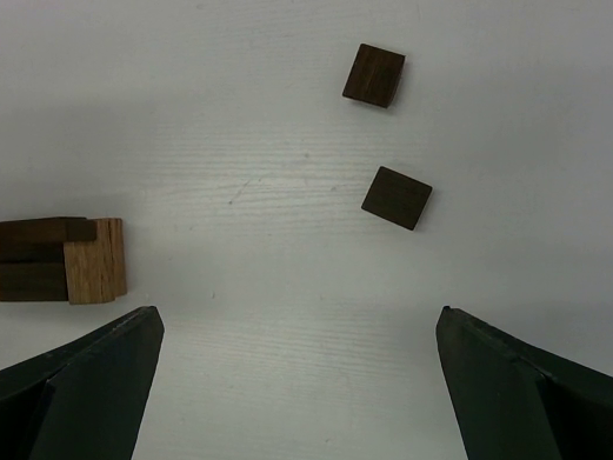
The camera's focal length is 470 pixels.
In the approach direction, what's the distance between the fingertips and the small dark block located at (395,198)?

0.132 m.

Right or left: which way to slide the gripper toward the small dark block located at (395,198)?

Right.

